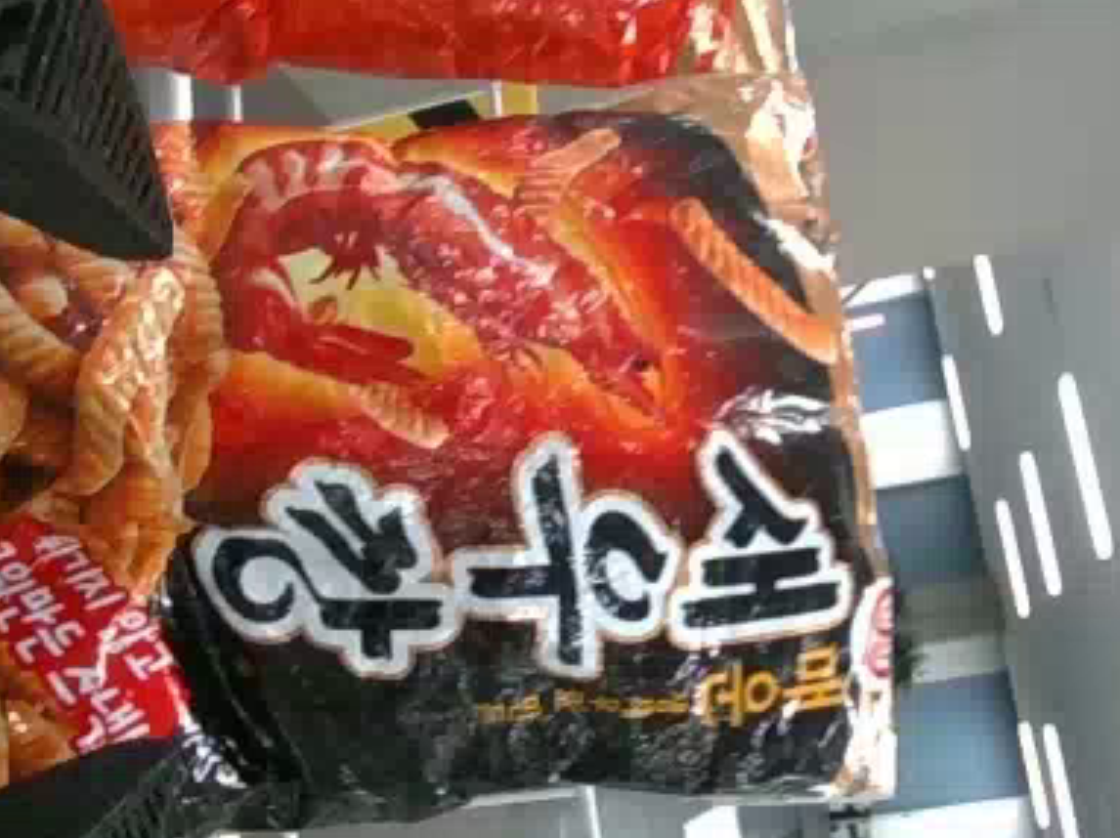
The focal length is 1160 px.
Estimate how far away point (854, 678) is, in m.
0.25
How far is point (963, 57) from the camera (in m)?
1.40
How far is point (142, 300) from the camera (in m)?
0.22
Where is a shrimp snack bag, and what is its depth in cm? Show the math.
Position in the image: (441, 487)
Edges: (366, 134), (397, 816)
Size in the image = √((397 − 366)² + (816 − 134)²) = 683 px
True size ≈ 14.1 cm
Distance from the camera = focal length × true size ÷ size in the image = 1160 × 14.1 ÷ 683 = 23.9 cm
